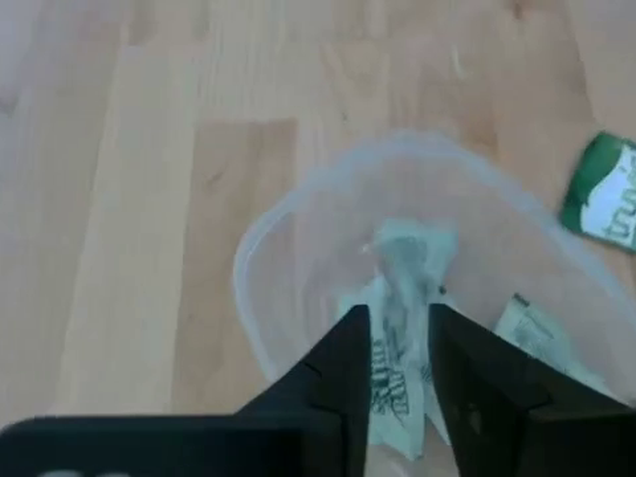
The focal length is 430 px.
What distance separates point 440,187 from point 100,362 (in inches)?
6.25

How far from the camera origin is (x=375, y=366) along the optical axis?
159 mm

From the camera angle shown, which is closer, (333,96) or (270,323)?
(270,323)

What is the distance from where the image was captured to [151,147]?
0.211 m

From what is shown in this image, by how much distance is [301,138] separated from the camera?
0.663ft

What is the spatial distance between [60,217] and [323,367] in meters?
0.180

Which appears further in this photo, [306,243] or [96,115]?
[96,115]

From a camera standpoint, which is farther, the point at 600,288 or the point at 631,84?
the point at 631,84

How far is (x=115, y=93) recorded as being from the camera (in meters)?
0.224

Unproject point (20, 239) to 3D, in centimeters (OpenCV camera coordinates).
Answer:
(-13.3, 0.0, 20.3)

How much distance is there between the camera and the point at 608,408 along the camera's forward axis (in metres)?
0.054

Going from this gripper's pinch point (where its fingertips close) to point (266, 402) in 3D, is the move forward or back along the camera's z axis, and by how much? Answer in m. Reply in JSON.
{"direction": "back", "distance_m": 0.047}

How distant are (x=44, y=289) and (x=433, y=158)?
17.9cm

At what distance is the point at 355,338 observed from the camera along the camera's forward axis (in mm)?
83

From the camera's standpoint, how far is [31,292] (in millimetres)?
193

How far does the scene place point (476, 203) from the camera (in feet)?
0.592

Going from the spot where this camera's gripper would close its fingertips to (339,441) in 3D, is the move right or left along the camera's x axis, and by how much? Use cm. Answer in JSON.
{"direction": "left", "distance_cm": 1.7}

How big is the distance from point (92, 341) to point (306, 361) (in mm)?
142

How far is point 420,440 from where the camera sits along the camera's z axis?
0.491 feet

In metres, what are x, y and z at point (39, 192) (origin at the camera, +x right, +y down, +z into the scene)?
(-0.129, -0.021, 0.210)

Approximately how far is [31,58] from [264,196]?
154 millimetres

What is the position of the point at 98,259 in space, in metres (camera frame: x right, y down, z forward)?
(-0.095, 0.009, 0.195)

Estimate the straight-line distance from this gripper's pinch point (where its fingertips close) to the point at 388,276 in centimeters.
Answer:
6.6

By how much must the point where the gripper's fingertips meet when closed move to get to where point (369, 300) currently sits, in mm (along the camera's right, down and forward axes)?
(1, 4, 62)

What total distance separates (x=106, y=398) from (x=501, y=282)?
163mm

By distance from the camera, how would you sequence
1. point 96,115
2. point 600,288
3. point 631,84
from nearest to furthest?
point 600,288, point 631,84, point 96,115

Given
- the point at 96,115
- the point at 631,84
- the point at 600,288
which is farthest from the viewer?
the point at 96,115
